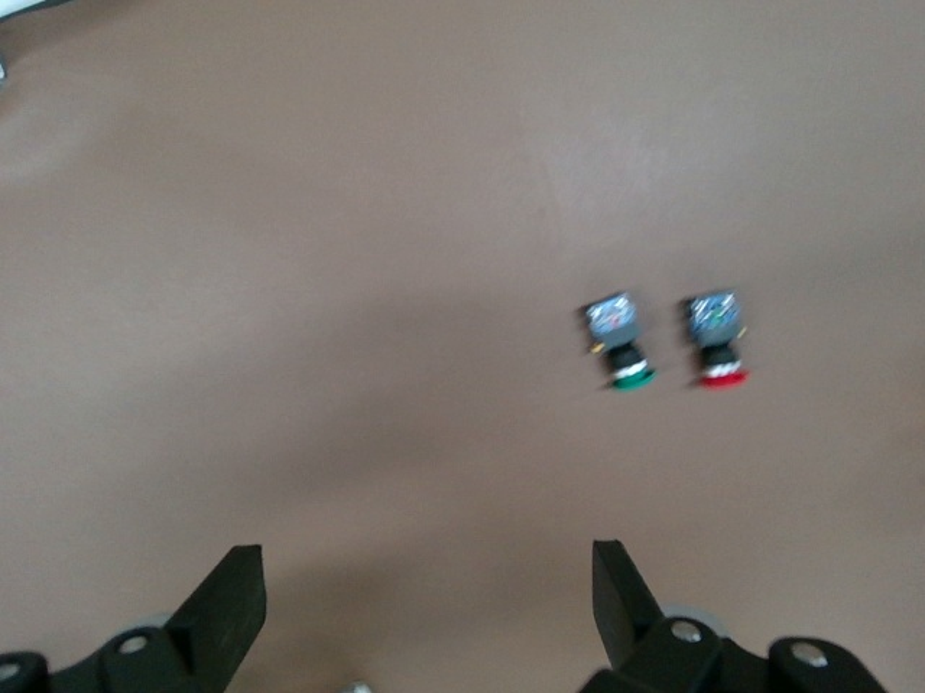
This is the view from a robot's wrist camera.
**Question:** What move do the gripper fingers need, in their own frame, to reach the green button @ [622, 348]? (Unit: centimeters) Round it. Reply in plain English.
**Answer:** For the tool tip to get to the green button @ [622, 348], move it 14 cm right, 2 cm up and 31 cm forward.

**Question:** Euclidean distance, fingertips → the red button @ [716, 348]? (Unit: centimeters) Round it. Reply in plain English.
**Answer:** The Euclidean distance from the gripper fingertips to the red button @ [716, 348] is 37 cm.

